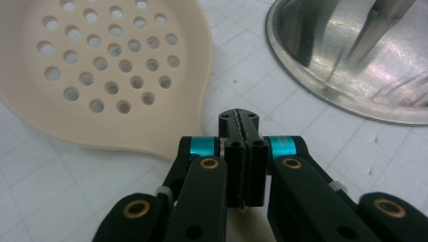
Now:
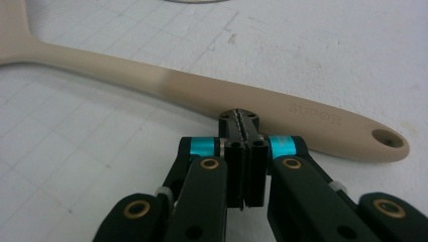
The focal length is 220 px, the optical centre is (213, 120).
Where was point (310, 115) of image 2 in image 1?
out of view
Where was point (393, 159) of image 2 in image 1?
out of view
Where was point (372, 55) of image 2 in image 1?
out of view
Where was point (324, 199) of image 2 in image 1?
on the gripper
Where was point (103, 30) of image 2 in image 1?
hidden
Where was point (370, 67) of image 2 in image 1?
out of view
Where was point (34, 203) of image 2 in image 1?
out of view
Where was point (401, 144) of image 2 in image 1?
out of view
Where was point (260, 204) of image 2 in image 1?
on the gripper
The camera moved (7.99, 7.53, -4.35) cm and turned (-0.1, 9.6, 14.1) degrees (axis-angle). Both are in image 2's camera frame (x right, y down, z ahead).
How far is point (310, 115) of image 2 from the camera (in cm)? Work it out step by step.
Same point in image 1: out of view, so can't triangulate
Depth ~ 9.4 cm
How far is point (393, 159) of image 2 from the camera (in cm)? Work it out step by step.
Same point in image 1: out of view, so can't triangulate
Depth ~ 9.6 cm
